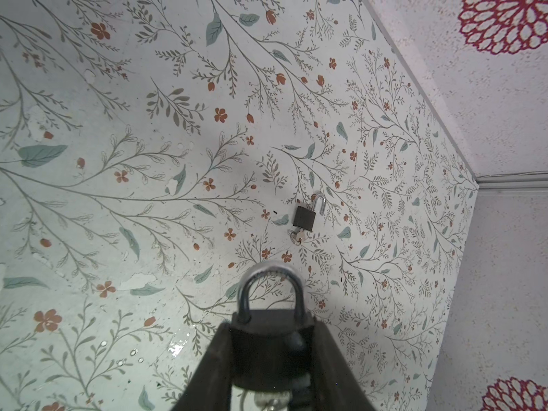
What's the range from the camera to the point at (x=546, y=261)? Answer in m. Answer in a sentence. Along the camera's viewing axis, the point at (x=546, y=261) is 0.548 m out.
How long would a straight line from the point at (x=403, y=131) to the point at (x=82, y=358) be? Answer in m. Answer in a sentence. The distance of the point at (x=403, y=131) from the point at (x=82, y=358) is about 0.585 m.
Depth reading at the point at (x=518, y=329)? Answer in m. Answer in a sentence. Seen from the camera, the point at (x=518, y=329) lies at a depth of 0.534 m.
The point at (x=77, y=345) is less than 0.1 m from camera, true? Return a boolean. false
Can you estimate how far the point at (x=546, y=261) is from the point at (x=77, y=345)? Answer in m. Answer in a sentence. The actual distance between the point at (x=77, y=345) and the point at (x=546, y=261) is close to 0.895 m.
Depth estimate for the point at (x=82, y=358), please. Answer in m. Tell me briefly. The point at (x=82, y=358) is at a depth of 0.216 m.
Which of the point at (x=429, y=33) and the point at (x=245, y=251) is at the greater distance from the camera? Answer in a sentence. In this photo, of the point at (x=429, y=33) and the point at (x=245, y=251), the more distant one is the point at (x=429, y=33).
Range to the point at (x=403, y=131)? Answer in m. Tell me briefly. The scene depth at the point at (x=403, y=131) is 0.472 m.
